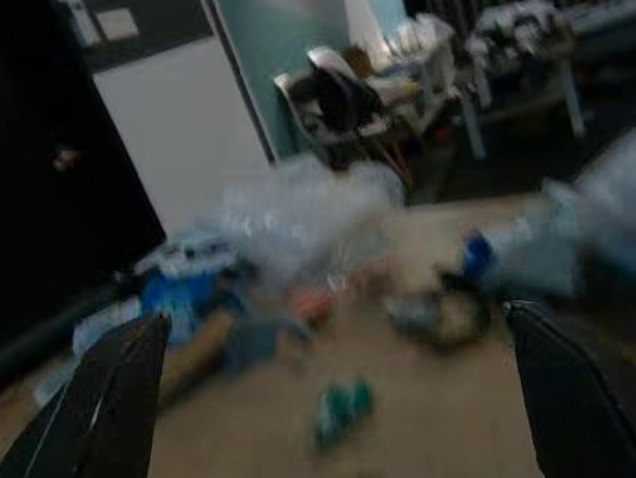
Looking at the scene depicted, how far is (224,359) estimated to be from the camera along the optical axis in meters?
0.56

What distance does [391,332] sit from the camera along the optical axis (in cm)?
50.3

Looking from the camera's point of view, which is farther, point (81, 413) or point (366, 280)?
point (366, 280)

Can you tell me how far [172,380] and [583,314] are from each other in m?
0.34

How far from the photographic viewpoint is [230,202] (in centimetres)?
71.7

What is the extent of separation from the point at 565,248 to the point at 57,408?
402 mm

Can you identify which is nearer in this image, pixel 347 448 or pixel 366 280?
pixel 347 448

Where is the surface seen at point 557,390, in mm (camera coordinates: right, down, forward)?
(36, 23, 92)

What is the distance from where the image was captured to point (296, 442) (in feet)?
1.37

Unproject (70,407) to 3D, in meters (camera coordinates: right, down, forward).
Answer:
(-0.032, 0.022, 0.076)

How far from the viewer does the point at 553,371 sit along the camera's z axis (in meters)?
0.09

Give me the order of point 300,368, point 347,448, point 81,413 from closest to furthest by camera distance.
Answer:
point 81,413
point 347,448
point 300,368

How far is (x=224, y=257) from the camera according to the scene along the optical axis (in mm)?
650

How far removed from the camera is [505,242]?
1.509 ft

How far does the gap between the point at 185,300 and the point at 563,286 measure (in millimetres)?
356

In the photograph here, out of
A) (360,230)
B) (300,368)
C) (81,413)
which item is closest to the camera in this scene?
(81,413)

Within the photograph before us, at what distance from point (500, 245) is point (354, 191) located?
25.2 centimetres

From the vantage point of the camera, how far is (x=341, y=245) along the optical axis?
2.083 ft

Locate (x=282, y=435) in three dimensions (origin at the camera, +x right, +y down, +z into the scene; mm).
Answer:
(-25, 140, 429)

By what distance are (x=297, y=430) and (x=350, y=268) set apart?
23.3 centimetres

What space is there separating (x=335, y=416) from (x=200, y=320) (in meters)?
0.21

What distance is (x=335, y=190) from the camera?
0.69m
